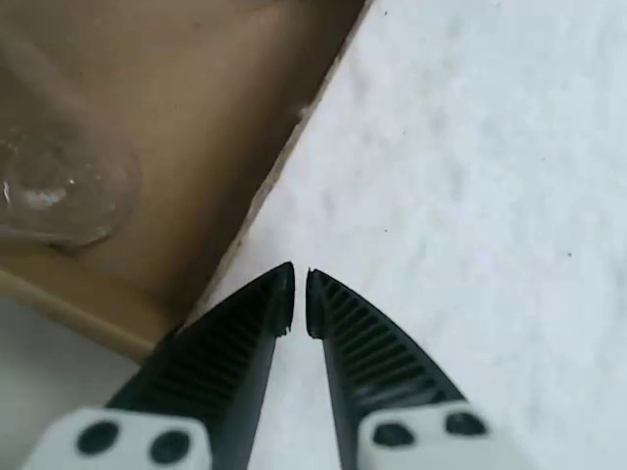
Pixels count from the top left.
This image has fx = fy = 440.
(1) What's the distance to point (217, 409) from the camera position in millimetres?
Solution: 85 mm
(2) Work out how far point (203, 392) is from the camera's viewpoint. Answer in millimetres.
Solution: 89 mm
(3) Point (266, 300) is how far from the camera in millimetres?
Solution: 123 mm
(4) What's the depth of point (217, 362) in this frame in millimetres?
Solution: 97 mm
(5) Give the depth of point (196, 404) relative to the camera. Answer in millimetres.
Solution: 85 mm
(6) What is the distance between point (217, 362) and point (416, 432), measured point to point in millimetres?
Solution: 45 mm
(7) checking depth order, point (416, 432) or point (223, 322) nearer the camera?
Solution: point (416, 432)
